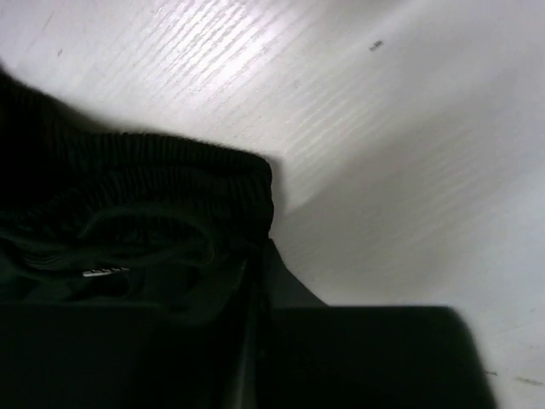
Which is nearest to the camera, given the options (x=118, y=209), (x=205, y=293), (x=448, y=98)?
(x=205, y=293)

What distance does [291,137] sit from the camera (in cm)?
12.4

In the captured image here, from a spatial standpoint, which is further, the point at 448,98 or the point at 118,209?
the point at 118,209

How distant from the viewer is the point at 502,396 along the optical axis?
16.5 cm

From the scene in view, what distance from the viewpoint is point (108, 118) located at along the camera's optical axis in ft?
0.442

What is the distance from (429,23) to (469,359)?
0.102 meters

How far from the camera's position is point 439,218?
128 millimetres

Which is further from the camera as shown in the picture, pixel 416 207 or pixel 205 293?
pixel 416 207

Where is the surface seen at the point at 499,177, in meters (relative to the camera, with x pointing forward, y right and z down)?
(0.116, 0.080, -0.011)

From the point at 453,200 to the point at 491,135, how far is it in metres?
0.026

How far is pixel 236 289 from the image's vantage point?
0.088 m

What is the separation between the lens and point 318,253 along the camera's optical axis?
14.6cm

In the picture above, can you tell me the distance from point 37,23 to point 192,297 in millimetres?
120

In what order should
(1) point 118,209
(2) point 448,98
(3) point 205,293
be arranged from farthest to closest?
(1) point 118,209 → (2) point 448,98 → (3) point 205,293

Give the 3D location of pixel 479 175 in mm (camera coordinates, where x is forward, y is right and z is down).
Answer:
(117, 73, -12)

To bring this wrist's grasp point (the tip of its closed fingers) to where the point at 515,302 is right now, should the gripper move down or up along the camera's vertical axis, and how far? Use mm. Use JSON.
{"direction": "down", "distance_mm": 23}

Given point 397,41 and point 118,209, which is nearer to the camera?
point 397,41

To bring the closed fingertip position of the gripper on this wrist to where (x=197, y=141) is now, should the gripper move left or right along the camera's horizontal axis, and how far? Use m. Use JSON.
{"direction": "left", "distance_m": 0.023}

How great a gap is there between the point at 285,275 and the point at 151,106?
0.084 metres

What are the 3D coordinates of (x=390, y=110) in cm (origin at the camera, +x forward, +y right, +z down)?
(11.3, 4.0, -3.4)

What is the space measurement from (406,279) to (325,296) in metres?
0.037

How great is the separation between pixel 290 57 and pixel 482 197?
85mm

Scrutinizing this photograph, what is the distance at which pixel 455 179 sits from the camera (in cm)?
11.9

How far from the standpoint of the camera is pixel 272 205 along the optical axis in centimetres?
13.3

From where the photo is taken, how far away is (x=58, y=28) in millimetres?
122

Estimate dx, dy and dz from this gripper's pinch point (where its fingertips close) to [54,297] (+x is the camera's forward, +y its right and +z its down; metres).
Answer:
(0.005, -0.096, 0.025)

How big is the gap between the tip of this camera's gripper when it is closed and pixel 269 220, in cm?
2.0
